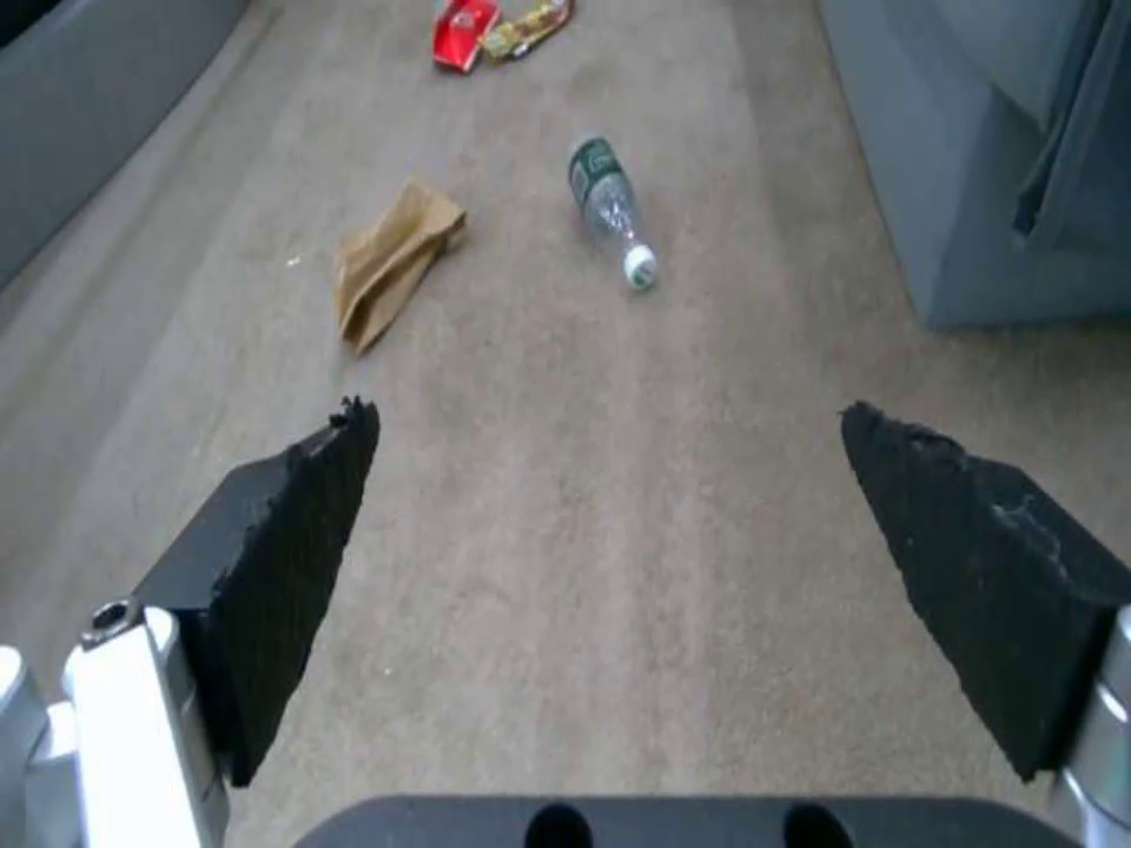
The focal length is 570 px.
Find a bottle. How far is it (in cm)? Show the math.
Position in the image: (608, 200)
Edges: (588, 225), (636, 207)
Apparent size = √((636 - 588)² + (225 - 207)²) = 51 px
Real size ≈ 5.5 cm
Distance = focal length × real size / apparent size = 570 × 5.5 / 51 = 61.5 cm
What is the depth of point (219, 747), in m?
0.07
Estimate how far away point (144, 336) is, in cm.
76.9
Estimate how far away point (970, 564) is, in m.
0.09
